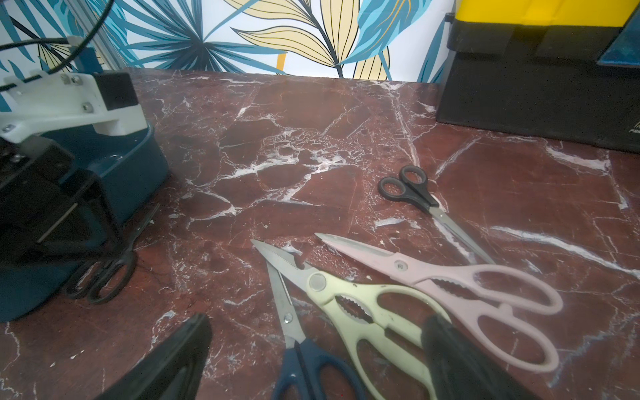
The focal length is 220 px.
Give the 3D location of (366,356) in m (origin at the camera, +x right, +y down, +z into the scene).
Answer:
(0.041, 0.118, 0.178)

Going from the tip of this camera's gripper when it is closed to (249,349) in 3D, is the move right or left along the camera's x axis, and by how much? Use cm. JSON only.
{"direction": "left", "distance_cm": 5.4}

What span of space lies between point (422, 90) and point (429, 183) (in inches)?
9.43

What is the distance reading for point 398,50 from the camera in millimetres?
465

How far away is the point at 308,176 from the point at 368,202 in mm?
88

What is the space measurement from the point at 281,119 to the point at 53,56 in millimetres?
626

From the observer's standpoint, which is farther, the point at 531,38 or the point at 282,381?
the point at 531,38

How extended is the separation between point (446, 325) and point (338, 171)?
24.1 cm

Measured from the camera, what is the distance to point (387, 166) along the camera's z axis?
1.019 ft

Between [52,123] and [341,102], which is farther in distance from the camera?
[341,102]

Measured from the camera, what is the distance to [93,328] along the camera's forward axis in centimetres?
20.2

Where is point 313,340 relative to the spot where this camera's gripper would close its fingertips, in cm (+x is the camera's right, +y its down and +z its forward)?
(-0.2, 6.1, 9.2)

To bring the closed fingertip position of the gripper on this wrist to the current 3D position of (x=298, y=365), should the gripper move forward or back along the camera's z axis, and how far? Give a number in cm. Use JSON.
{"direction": "forward", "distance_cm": 7.4}

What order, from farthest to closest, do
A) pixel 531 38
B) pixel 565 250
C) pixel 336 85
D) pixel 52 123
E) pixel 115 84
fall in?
pixel 336 85, pixel 531 38, pixel 565 250, pixel 115 84, pixel 52 123

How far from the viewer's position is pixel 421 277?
0.204 metres

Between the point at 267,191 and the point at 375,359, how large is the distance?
0.675 feet

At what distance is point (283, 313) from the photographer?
0.197 meters

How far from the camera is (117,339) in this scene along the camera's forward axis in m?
0.195

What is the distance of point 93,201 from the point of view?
16.6 centimetres

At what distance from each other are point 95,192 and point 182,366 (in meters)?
0.157

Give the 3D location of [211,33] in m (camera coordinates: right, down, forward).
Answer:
(-0.247, -0.365, 0.541)

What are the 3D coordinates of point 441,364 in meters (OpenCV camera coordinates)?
(0.047, 0.057, 0.083)

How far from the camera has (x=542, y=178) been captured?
10.97 inches

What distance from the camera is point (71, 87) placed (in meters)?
0.165

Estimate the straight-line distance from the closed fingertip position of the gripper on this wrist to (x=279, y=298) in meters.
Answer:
0.120

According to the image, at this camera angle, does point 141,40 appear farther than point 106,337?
Yes

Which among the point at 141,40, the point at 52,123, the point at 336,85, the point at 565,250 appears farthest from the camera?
the point at 141,40
